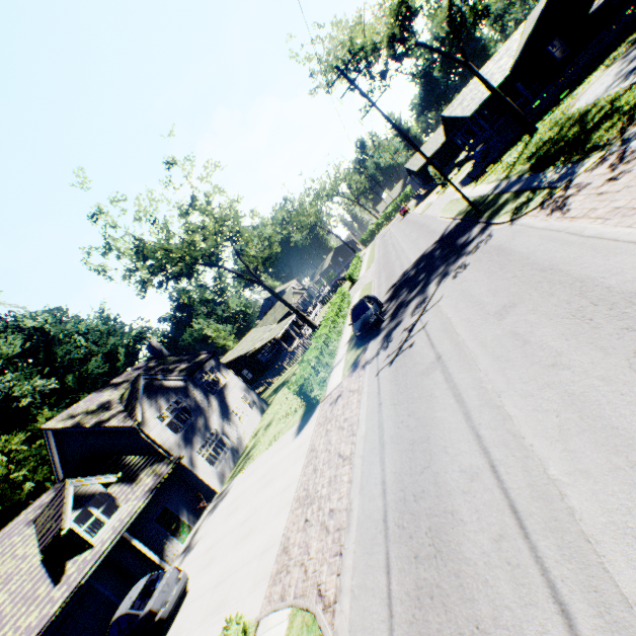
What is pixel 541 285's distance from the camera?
9101mm

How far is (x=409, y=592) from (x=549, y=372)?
4.87 metres

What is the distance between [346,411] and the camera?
13.6 metres

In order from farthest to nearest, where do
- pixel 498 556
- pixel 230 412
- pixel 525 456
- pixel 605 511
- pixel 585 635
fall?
pixel 230 412, pixel 525 456, pixel 498 556, pixel 605 511, pixel 585 635

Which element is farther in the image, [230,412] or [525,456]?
[230,412]

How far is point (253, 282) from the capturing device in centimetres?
3380

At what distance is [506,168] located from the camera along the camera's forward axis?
23251 millimetres

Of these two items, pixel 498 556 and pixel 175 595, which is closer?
pixel 498 556

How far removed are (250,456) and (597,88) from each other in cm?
3144

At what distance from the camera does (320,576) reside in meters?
7.53

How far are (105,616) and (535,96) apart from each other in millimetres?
48945

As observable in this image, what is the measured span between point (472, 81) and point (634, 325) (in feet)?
126

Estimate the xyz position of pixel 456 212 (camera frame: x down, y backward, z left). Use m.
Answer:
(-8.42, -25.83, -11.02)

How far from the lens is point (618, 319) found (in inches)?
244

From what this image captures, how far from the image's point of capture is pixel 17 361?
43965mm

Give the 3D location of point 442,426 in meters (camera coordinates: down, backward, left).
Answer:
(2.69, -8.02, -3.06)

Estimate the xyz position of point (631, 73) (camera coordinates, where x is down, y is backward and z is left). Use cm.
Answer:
(-1250, -1656, -1603)

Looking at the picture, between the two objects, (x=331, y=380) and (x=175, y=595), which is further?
(x=331, y=380)

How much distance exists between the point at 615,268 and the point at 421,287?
11244mm

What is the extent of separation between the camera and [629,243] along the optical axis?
7.48m

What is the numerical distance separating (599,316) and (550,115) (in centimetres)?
2656

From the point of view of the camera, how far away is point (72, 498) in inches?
603

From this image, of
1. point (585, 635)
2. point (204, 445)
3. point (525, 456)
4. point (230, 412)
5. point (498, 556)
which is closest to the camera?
point (585, 635)
